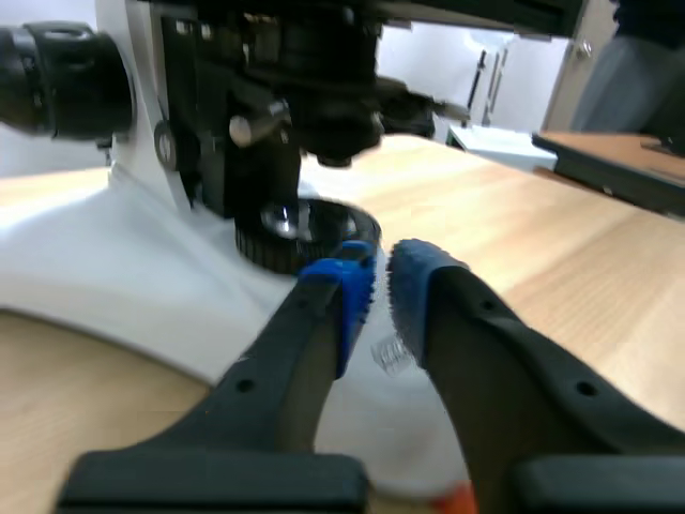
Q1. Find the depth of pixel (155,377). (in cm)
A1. Pixel (155,377) sits about 20.8 centimeters away.

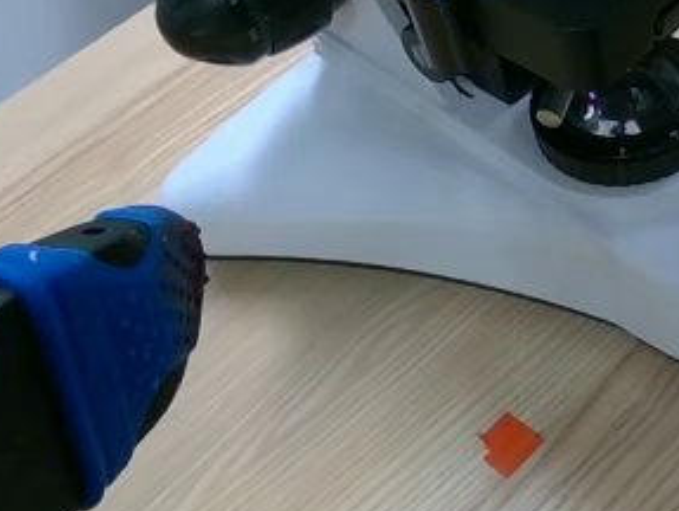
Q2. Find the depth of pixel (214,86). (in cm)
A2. Pixel (214,86) sits about 52.7 centimeters away.

